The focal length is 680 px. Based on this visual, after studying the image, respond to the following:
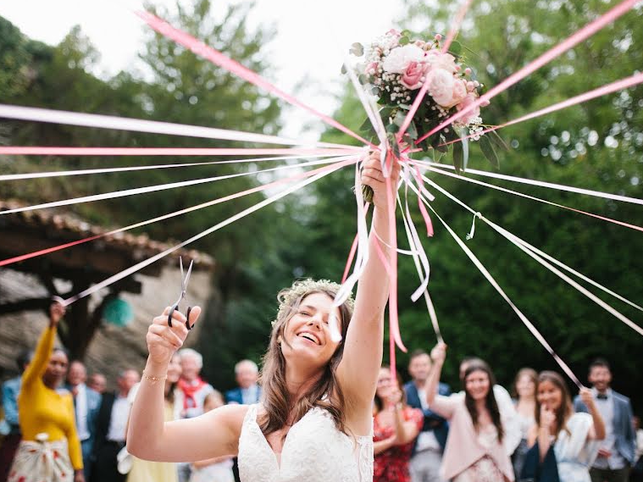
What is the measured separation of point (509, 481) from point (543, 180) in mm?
7888

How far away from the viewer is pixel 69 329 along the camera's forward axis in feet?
25.6

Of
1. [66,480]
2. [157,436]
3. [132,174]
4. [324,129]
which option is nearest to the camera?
[157,436]

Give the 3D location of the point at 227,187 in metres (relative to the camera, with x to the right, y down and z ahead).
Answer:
(-2.12, -1.20, 15.26)

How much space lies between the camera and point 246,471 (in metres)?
2.11

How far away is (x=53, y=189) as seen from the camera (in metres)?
13.3

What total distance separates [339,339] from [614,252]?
1129 centimetres

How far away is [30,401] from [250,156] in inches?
425

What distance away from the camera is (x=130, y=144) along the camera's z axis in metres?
14.3

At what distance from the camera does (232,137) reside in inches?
85.6

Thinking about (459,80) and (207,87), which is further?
(207,87)

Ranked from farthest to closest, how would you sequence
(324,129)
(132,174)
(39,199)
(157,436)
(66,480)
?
(324,129), (132,174), (39,199), (66,480), (157,436)

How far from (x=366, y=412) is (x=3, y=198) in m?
10.7

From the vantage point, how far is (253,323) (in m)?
15.7

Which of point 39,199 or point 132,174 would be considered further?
point 132,174

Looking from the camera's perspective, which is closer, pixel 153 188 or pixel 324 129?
pixel 153 188

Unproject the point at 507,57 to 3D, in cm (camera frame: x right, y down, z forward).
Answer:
(398, -393, 1463)

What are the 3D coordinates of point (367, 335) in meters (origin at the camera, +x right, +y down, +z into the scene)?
(0.13, 0.28, 2.00)

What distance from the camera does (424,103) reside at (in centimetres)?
212

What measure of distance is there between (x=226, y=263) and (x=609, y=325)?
9.14 meters

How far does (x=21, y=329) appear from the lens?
43.7 ft

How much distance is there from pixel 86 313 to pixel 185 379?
210cm

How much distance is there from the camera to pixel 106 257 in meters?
7.48
